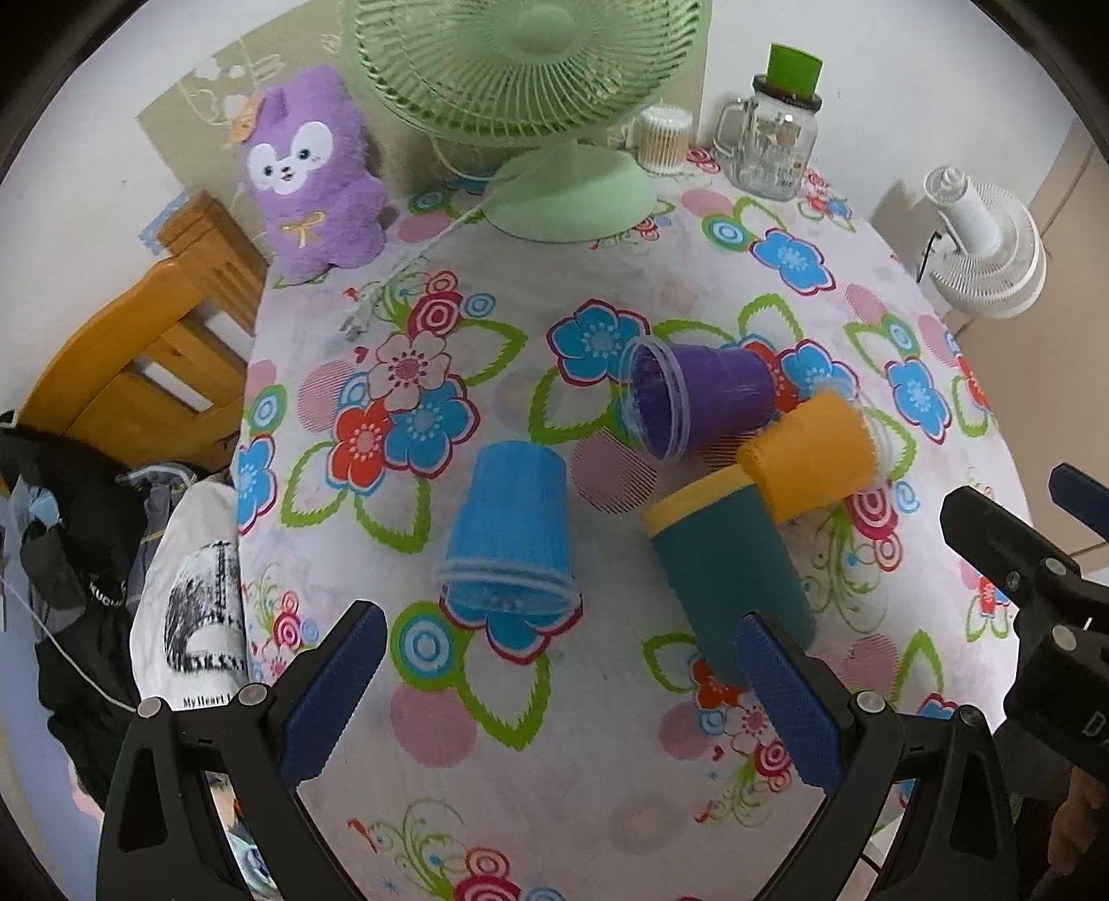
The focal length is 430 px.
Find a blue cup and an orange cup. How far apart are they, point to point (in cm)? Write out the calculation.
Blue cup: at (510, 527), depth ≈ 20.4 cm
Orange cup: at (811, 458), depth ≈ 20.6 cm
Gap in the image plane ≈ 16.7 cm
Depth gap = 20.6 − 20.4 = 0.2 cm
Distance = √(gap in the image plane² + depth gap²) = √(16.7² + 0.2²) = 16.7 cm
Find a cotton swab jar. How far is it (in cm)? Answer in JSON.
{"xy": [666, 139], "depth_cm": 33.0}
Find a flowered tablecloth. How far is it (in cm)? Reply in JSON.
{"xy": [624, 798], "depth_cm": 20.7}
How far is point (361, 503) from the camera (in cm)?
27.9
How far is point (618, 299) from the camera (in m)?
0.317
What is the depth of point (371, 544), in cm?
27.0
